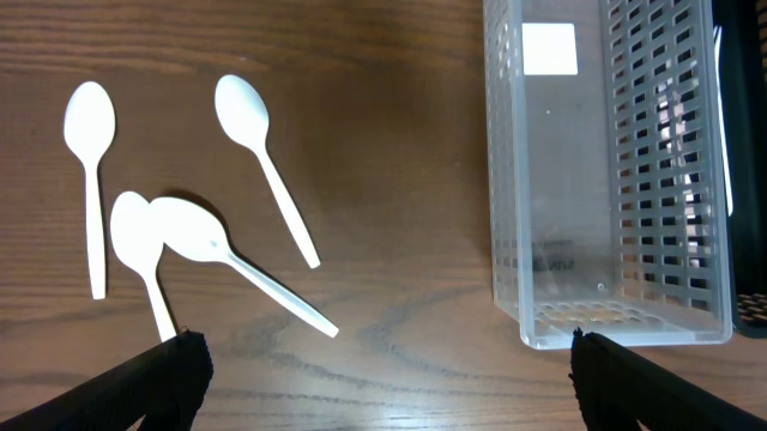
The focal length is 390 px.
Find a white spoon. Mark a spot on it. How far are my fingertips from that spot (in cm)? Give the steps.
Where the fingertips would meet: at (382, 353), depth ≈ 9.5 cm
White spoon: at (89, 117), depth ≈ 29.9 cm
Ahead = object depth - fingertip depth = 29.9 - 9.5 = 20.4 cm
Right of the fingertips ≈ -23.0 cm
Down from the fingertips ≈ -11.0 cm
Straight-line distance = √(ahead² + right² + down²) = √(20.4² + (-23.0)² + (-11.0)²) = 32.7 cm
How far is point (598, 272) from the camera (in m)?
0.32
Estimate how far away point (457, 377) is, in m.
0.31
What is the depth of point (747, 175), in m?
0.32
